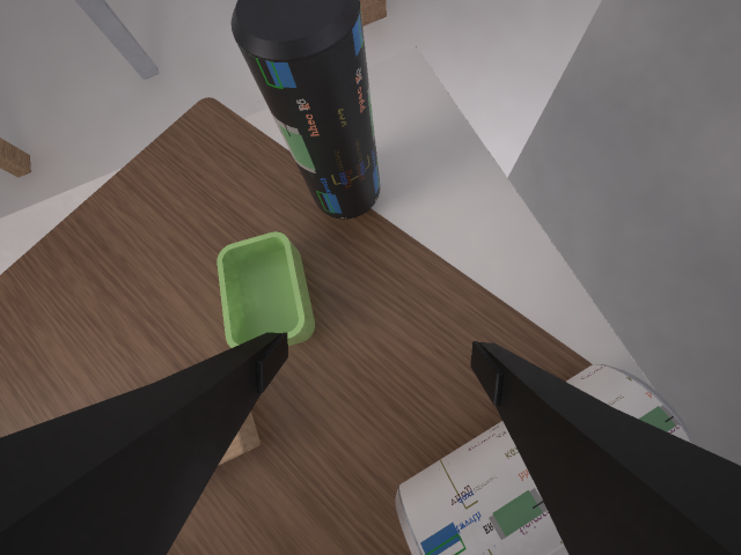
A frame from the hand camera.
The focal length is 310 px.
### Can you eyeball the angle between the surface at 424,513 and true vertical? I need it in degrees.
49 deg

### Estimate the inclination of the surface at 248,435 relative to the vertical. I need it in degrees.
0 deg

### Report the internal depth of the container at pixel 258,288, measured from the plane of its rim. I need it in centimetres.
2.1 centimetres

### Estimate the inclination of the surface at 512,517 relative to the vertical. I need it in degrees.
87 deg

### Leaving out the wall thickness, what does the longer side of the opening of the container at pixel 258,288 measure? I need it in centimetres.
6.7 centimetres

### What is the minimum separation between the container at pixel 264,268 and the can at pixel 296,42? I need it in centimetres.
3.5 centimetres

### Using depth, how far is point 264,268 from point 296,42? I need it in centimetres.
15.0 centimetres

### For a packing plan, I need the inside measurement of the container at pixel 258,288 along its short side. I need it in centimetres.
4.4 centimetres

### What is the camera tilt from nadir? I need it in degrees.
18 deg

